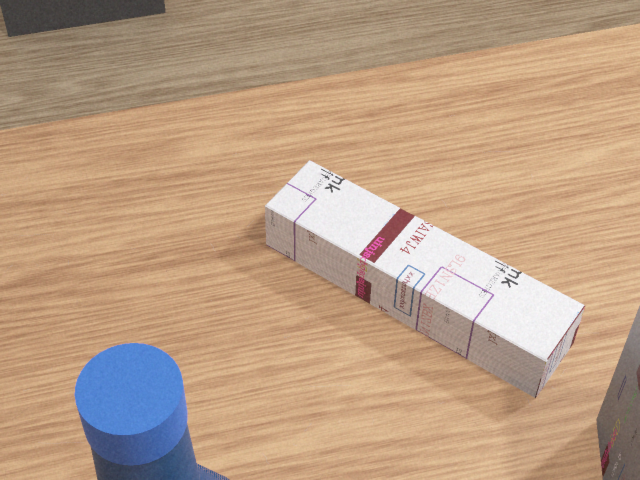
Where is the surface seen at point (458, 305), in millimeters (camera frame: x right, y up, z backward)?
(79, -37, -666)

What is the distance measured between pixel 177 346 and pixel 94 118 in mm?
204

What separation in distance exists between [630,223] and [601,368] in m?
0.117

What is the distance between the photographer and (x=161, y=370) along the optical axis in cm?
32.8

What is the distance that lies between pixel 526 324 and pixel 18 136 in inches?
14.71

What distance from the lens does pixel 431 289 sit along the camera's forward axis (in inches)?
26.49

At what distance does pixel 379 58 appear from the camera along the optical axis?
88.65 inches

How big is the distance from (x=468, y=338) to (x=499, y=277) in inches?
1.58

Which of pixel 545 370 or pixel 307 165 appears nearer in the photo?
pixel 545 370

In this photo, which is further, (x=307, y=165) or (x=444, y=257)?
(x=307, y=165)

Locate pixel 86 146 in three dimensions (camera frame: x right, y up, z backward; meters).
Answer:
(-0.160, 0.064, -0.796)

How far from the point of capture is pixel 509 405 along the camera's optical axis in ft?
2.200

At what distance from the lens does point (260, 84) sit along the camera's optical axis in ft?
7.227

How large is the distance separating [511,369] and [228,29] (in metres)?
1.729

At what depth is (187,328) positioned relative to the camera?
0.702 m

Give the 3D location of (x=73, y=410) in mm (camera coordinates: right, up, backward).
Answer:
(-141, -97, -666)

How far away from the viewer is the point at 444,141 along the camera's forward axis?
31.61 inches

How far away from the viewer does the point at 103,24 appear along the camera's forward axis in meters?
2.306

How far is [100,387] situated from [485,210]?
1.557 ft

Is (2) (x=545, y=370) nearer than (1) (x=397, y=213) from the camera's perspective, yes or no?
Yes

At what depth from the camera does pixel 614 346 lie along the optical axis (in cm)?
69.7
